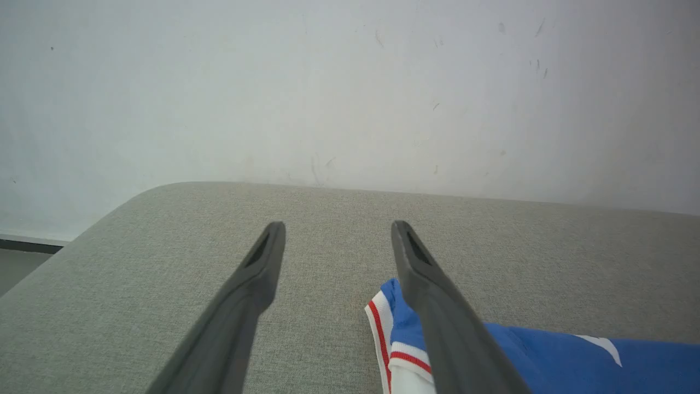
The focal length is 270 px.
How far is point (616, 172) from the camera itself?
545 millimetres

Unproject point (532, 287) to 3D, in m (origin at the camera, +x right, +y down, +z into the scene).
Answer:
(0.183, 0.097, 0.266)

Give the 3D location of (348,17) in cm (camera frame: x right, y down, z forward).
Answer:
(-0.1, -28.7, 44.6)

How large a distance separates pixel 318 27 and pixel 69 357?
511 millimetres

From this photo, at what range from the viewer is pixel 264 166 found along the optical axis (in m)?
0.605

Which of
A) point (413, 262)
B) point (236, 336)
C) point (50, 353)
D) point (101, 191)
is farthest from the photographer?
point (101, 191)

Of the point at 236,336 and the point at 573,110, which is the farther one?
the point at 573,110

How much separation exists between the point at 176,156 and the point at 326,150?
34.7 cm

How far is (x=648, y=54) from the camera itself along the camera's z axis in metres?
0.433

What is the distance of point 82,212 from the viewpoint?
72.2 cm

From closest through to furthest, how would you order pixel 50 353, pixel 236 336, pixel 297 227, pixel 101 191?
pixel 236 336 < pixel 50 353 < pixel 297 227 < pixel 101 191

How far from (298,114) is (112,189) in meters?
0.535

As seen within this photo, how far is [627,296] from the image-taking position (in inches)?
10.10

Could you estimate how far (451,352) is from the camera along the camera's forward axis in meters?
0.061

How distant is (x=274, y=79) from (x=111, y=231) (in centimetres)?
35.2

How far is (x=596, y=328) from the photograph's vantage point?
22.6 centimetres

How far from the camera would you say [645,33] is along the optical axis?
1.375ft

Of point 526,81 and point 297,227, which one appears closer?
point 297,227

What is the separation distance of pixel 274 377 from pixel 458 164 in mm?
501

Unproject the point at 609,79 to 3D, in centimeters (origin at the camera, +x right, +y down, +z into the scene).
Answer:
(46.1, -19.6, 45.9)

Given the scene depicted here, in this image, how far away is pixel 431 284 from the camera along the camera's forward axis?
75 mm

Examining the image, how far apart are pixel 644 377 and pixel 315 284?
0.265 m

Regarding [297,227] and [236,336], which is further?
[297,227]
